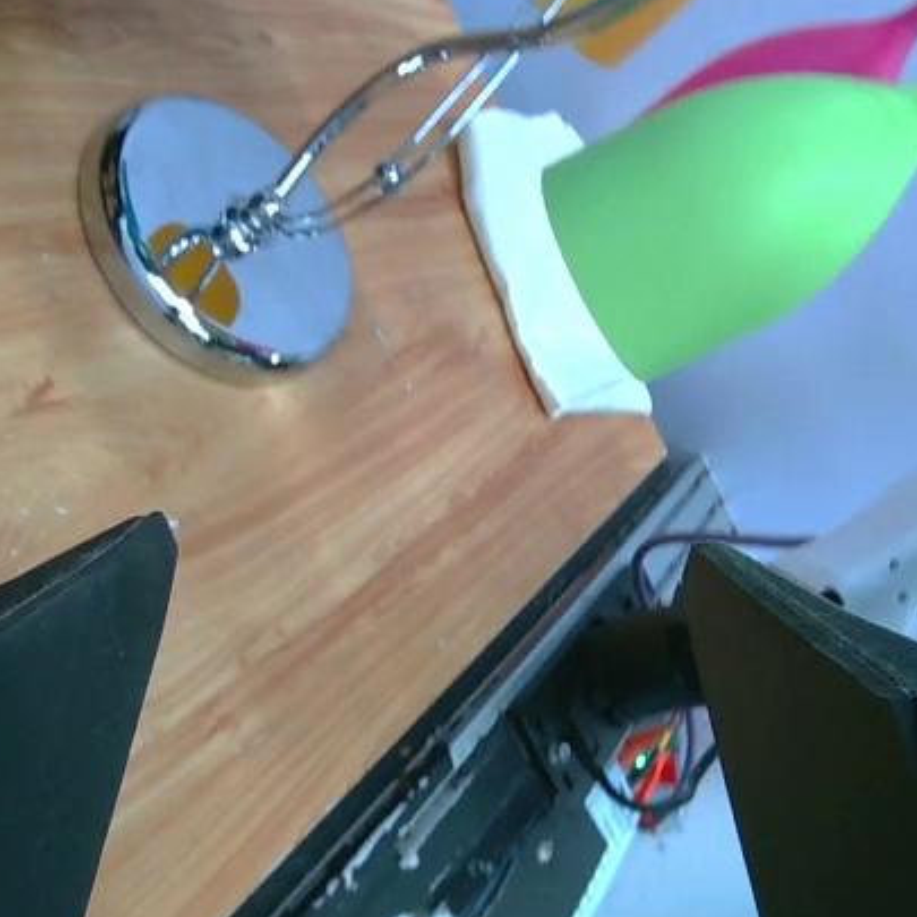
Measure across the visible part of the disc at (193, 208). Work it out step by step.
True span ≈ 13.6 cm
Edges: (132, 109), (293, 370)
Span in pixels = √((293 − 132)² + (370 − 109)²) = 307 px
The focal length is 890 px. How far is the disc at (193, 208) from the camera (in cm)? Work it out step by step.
Depth = focal length × true span ÷ span in pixels = 890 × 13.6 ÷ 307 = 39.4 cm
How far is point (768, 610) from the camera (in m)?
0.113
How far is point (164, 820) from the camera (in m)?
0.316
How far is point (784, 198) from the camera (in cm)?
25.5
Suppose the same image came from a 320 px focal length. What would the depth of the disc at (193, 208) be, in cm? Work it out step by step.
Depth = focal length × true span ÷ span in pixels = 320 × 13.6 ÷ 307 = 14.2 cm
